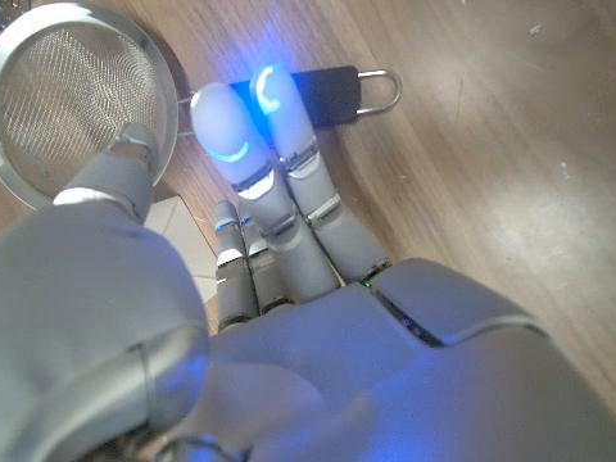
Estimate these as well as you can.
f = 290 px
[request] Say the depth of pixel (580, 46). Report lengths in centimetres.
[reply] Around 14 cm.
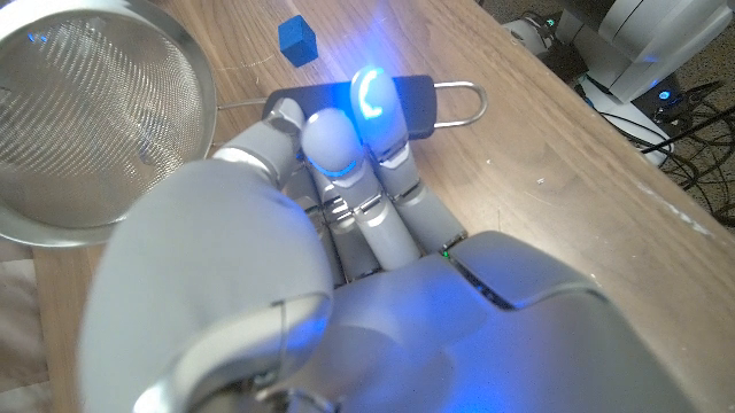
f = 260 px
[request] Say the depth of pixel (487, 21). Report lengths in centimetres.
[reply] Around 19 cm.
